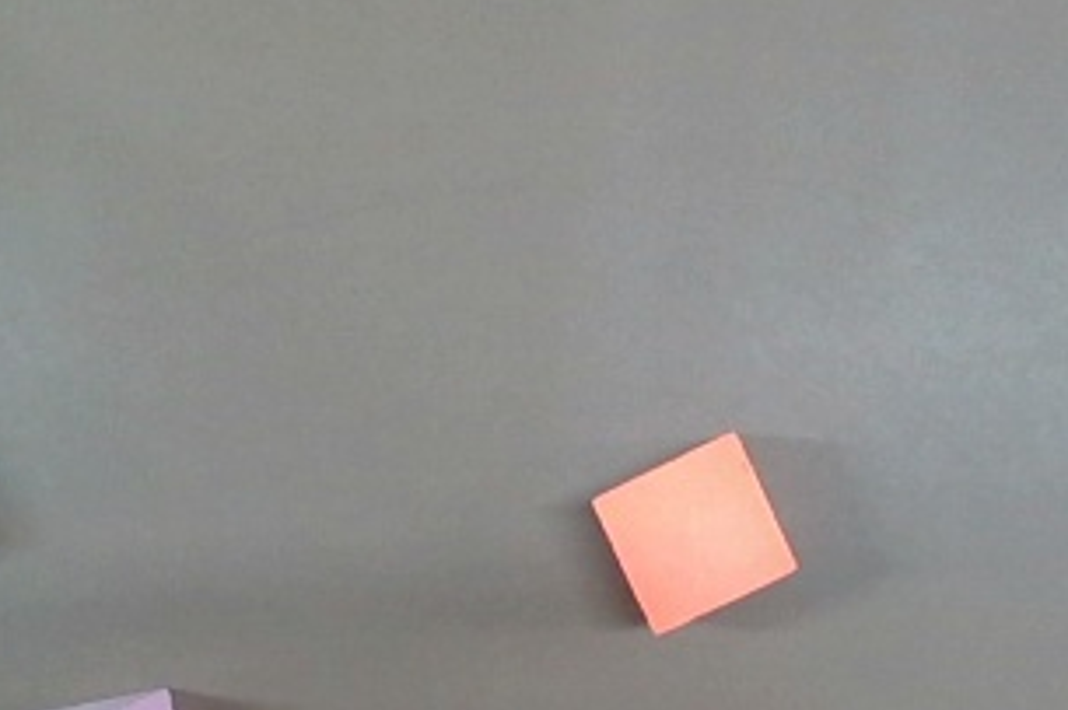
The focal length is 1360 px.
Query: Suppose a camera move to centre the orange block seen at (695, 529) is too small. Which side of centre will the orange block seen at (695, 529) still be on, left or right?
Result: right
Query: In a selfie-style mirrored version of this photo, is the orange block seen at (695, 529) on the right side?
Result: no
